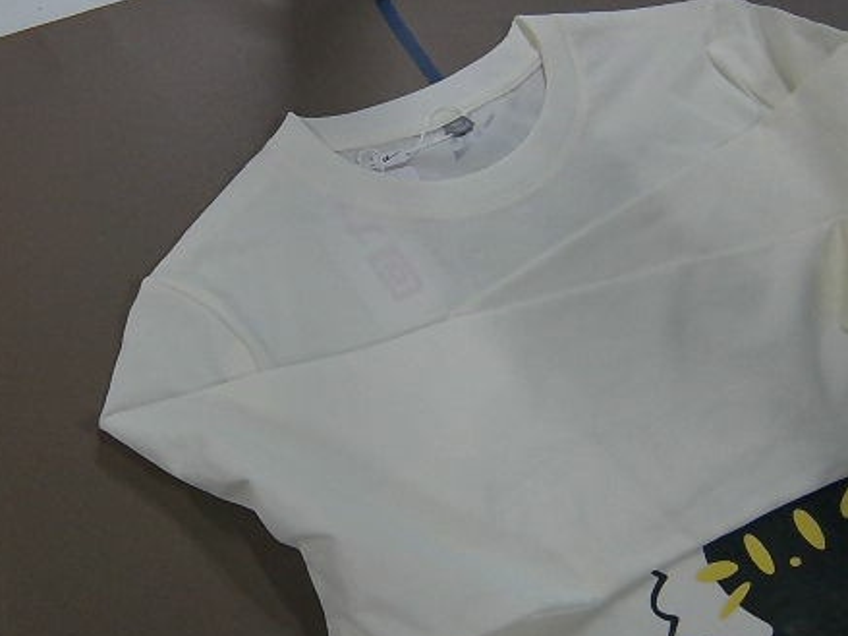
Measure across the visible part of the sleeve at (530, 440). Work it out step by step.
Physical size: about 14.7 cm
Edges: (499, 307), (571, 608)
Size in pixels = sqrt((571 - 499)^2 + (608 - 307)^2) = 309 px
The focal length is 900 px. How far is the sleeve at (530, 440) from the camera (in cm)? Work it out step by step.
Depth = focal length * physical size / size in pixels = 900 * 14.7 / 309 = 42.8 cm
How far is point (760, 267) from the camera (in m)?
0.49
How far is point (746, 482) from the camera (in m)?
0.42
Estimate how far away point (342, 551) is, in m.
0.39
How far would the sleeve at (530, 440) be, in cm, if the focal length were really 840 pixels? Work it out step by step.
Depth = focal length * physical size / size in pixels = 840 * 14.7 / 309 = 40.0 cm
